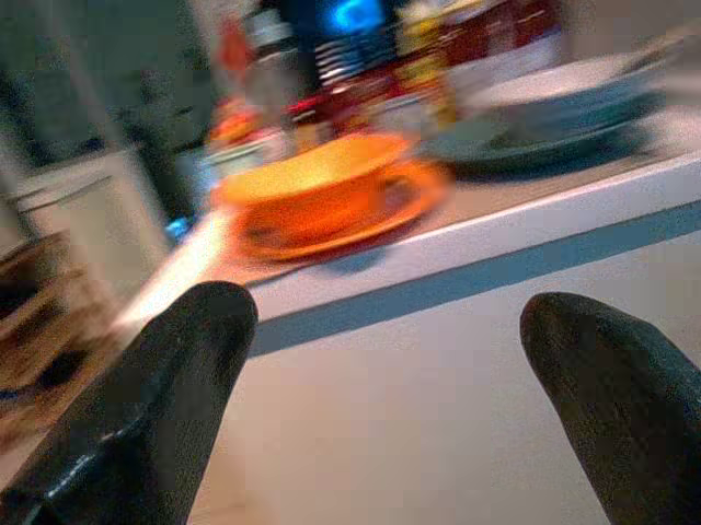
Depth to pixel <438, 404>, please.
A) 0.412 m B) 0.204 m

A)

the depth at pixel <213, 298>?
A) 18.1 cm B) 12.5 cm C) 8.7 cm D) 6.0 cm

C)

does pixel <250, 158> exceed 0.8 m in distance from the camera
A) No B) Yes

A)

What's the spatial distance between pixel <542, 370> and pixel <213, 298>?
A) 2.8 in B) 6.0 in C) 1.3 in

A)

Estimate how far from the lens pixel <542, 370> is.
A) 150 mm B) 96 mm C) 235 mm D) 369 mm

B)

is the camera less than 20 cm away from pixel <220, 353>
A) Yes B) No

A)

